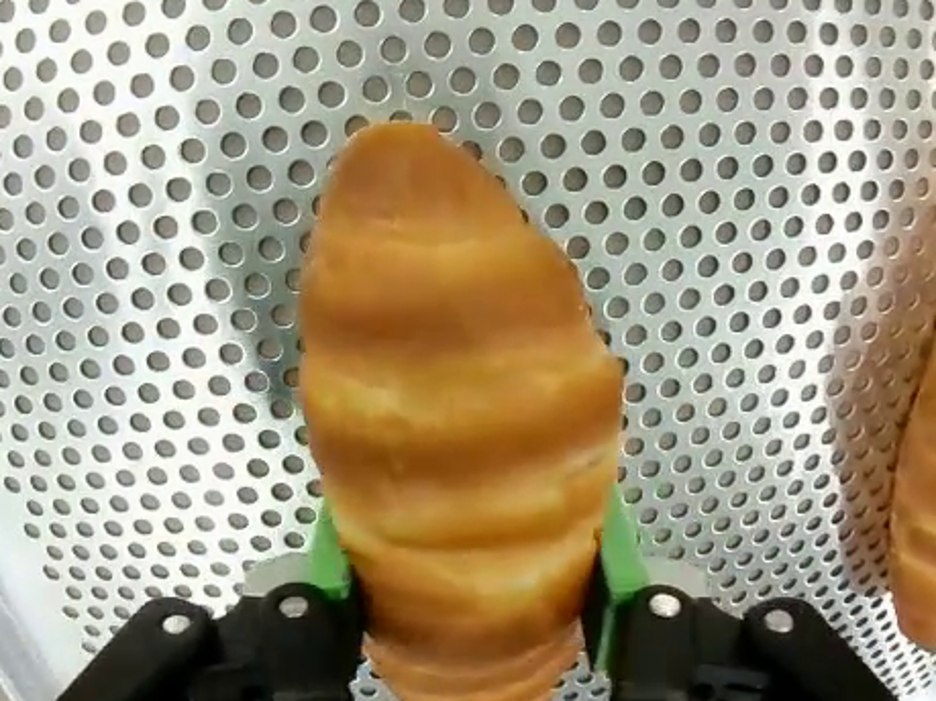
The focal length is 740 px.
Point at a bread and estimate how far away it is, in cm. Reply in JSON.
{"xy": [459, 380], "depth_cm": 10.5}
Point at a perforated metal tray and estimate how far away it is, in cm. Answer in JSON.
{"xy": [753, 41], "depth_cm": 13.6}
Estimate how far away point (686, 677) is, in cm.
8.4
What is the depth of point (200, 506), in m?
0.160
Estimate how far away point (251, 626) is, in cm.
10.2
